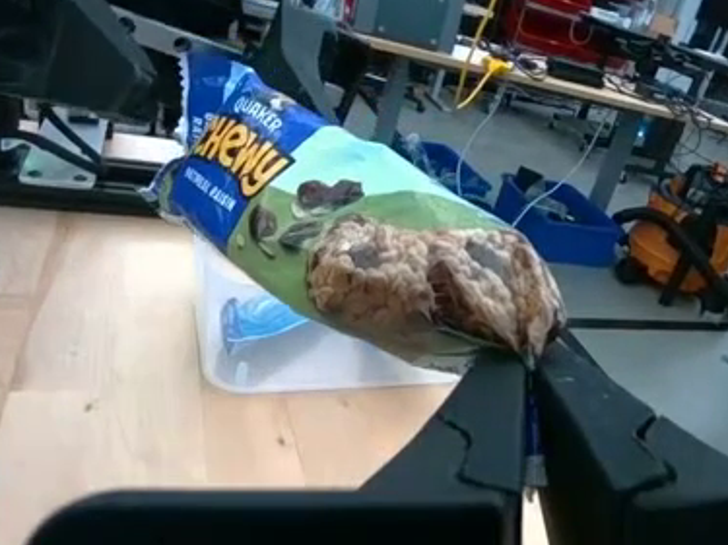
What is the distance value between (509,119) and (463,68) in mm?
2164

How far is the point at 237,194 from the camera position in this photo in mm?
130

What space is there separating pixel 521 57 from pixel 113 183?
2.077 m

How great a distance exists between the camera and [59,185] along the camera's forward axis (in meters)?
0.516

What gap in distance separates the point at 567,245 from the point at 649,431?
8.830 feet

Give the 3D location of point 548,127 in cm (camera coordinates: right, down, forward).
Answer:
(126.0, -99.4, 412.4)

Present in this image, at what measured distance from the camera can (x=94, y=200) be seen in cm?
52.5

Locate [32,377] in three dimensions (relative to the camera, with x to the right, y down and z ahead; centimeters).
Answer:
(-17.4, 5.5, 36.7)

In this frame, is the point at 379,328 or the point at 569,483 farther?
the point at 379,328

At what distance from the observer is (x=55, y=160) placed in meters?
0.537

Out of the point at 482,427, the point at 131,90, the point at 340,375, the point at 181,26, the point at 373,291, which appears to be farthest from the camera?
the point at 340,375

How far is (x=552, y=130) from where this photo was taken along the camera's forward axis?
4044mm

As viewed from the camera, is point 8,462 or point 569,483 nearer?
point 569,483

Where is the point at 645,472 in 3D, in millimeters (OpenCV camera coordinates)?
(27, 19, 58)

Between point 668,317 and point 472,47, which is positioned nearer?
point 472,47

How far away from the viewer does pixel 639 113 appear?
2.661 meters

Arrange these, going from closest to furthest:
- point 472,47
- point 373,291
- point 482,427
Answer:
1. point 482,427
2. point 373,291
3. point 472,47

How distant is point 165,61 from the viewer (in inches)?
9.61

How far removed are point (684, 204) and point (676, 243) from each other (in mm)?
165

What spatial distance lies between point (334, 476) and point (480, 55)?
2055mm

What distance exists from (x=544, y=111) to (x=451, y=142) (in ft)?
4.915

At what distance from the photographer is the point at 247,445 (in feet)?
1.149

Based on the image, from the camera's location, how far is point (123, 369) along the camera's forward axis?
383 millimetres
